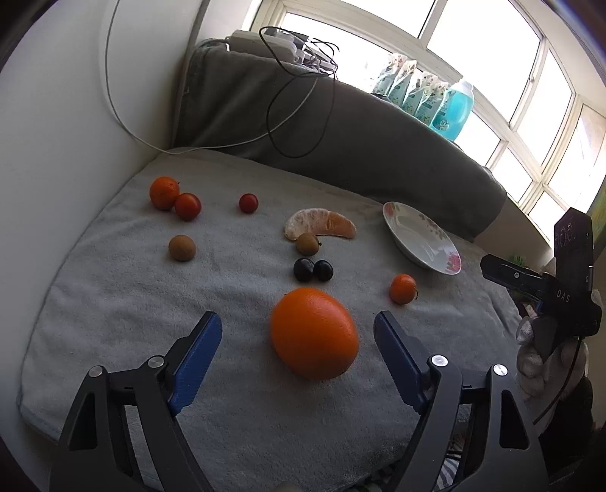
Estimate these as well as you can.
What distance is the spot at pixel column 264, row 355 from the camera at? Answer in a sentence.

From the lens, the spot at pixel column 264, row 355 is about 0.172 m away.

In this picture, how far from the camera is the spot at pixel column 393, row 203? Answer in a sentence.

In this image, the depth of the spot at pixel column 393, row 203 is roughly 0.410 m.

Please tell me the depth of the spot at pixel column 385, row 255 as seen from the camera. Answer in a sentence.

The distance between the lens and the spot at pixel column 385, row 255 is 0.332 m.

